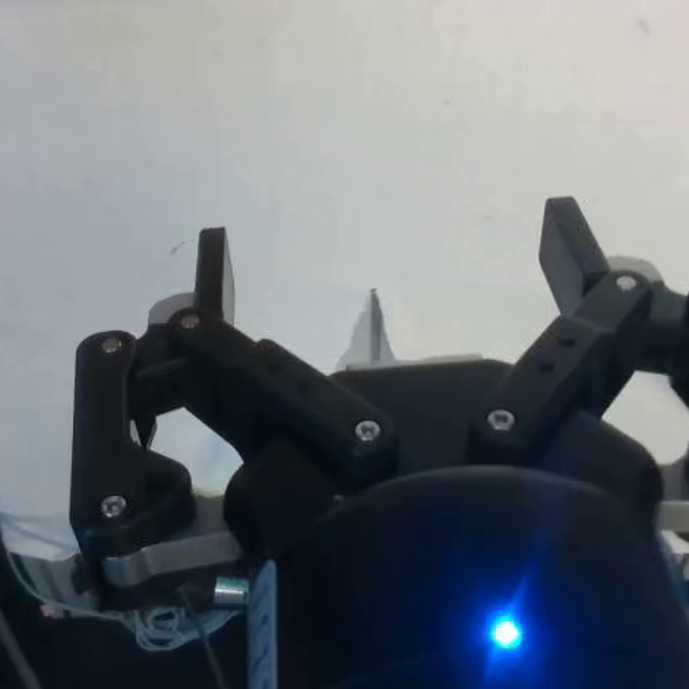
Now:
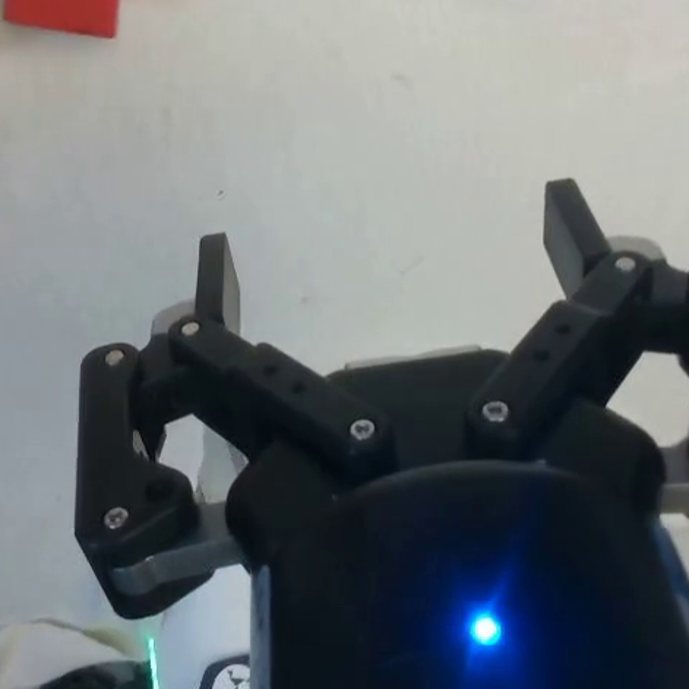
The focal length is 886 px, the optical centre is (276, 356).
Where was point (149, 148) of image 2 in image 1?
[400, 46]
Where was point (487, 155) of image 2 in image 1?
out of view
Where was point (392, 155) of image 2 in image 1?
[612, 90]
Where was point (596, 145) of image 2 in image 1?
out of view
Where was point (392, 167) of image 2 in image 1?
[608, 101]
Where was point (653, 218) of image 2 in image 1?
out of view
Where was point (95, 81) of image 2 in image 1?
out of view
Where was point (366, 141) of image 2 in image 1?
[593, 72]
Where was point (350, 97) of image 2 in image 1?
[593, 29]
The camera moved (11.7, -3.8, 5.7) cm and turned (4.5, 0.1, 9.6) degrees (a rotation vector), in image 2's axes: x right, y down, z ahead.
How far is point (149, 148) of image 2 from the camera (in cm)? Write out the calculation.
Match in image 1: (400, 46)
Lens distortion: small
Without the rotation = (400, 46) rotated by (-4.5, -0.1, -9.6) degrees = (349, 106)
Disparity in x = 349 − 149 = 200 px
Pixels from centre = 349 − 276 = 73 px
Depth = (focal length × move right − pixels from centre × move ahead) / disparity = (886 × 11.7 − 73 × 5.7) / 200 = (10366.2 − 416.1) / 200 = 9950.1 / 200 = 49.8 cm
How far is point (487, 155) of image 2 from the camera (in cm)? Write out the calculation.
Match in image 1: out of view, so can't triangulate
Depth by eye ≈ 53.7 cm
